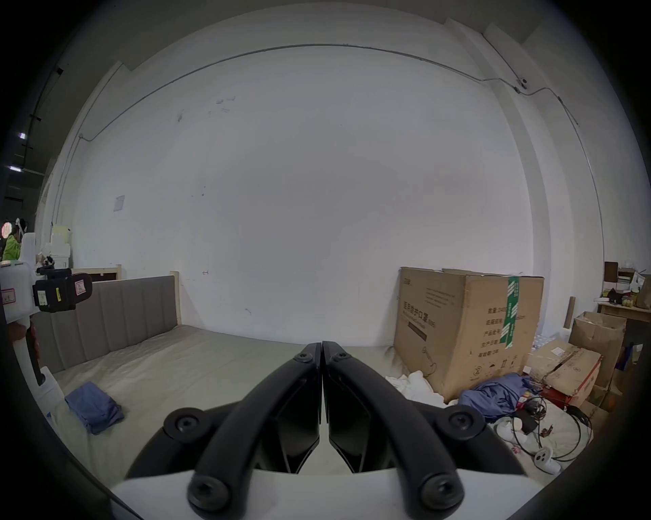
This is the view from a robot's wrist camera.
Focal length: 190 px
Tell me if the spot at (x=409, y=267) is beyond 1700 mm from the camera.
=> Nope
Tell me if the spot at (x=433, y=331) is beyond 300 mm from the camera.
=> Yep
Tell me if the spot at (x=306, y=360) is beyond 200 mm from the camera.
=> Nope
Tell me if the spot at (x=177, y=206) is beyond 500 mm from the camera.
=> Yep
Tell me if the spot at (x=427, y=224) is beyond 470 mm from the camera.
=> Yep
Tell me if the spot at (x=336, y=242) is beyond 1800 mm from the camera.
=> Nope
